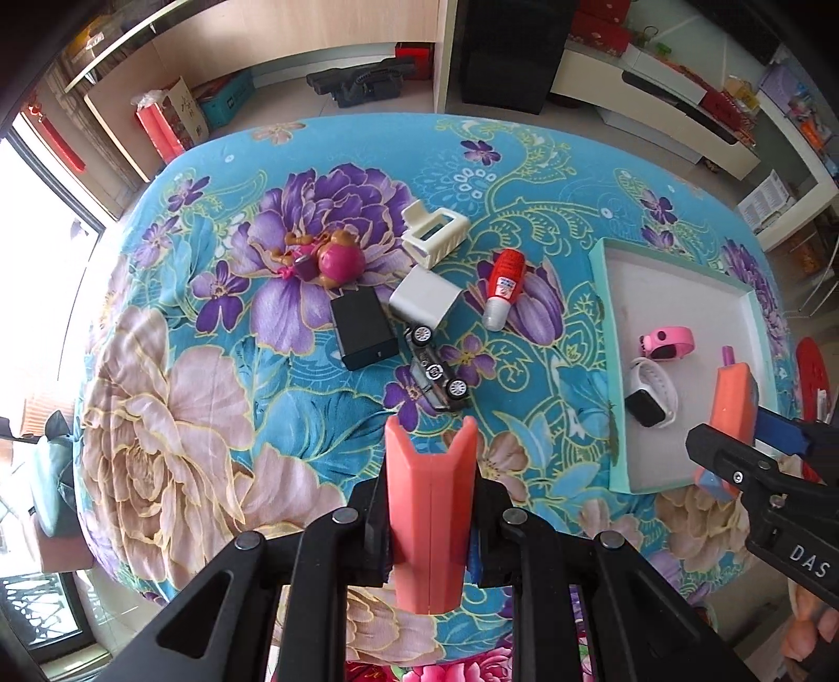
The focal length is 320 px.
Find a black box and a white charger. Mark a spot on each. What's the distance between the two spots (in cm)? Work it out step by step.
Black box: at (362, 328), depth ≈ 22.2 cm
White charger: at (423, 299), depth ≈ 23.3 cm
Gap across the image ≈ 4.9 cm
Depth gap = 23.3 - 22.2 = 1.1 cm
Straight-line distance = sqrt(gap across the image^2 + depth gap^2) = sqrt(4.9^2 + 1.1^2) = 5.0 cm
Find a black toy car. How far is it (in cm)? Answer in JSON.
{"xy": [438, 370], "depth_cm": 21.4}
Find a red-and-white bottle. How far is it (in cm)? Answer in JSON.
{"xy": [504, 286], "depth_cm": 24.7}
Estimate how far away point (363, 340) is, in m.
0.22
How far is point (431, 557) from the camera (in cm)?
7.5
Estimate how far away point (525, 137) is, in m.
0.30
